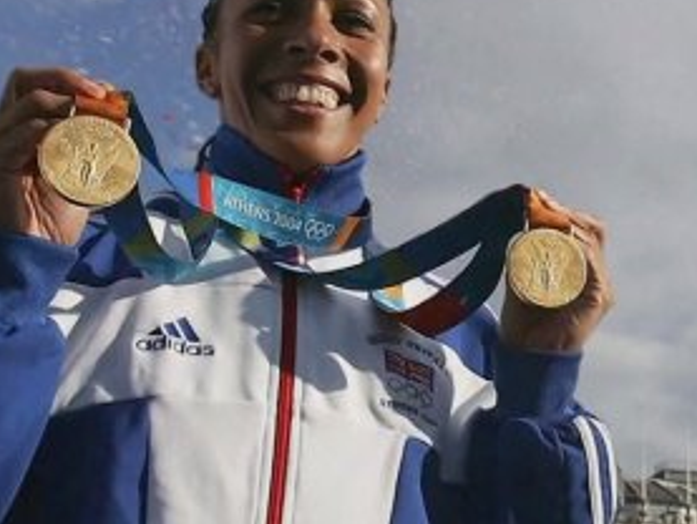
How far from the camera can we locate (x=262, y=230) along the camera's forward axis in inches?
91.4

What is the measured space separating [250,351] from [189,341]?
0.32 feet

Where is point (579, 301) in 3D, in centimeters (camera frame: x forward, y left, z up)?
(235, -43, -7)

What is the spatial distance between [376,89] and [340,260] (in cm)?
44

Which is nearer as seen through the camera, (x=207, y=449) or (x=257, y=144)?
(x=207, y=449)

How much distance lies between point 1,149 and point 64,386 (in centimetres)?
39

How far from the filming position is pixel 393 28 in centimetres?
281

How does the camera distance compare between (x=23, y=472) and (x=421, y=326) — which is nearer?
(x=23, y=472)

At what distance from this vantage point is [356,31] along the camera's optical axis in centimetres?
266

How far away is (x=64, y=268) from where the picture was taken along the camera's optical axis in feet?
6.73

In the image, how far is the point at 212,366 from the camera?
2165 millimetres

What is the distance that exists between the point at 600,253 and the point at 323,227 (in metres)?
0.52

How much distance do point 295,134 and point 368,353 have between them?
49cm

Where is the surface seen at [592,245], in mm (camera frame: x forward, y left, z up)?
(2396, -460, 33)

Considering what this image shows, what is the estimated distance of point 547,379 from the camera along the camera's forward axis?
7.62 feet

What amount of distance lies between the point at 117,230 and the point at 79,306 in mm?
145

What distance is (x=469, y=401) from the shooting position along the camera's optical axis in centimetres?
241

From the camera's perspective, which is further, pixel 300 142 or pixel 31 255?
pixel 300 142

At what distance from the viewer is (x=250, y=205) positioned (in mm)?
2338

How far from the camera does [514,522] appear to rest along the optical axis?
7.28 ft

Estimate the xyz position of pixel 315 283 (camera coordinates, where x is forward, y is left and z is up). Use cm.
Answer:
(235, 5, -4)
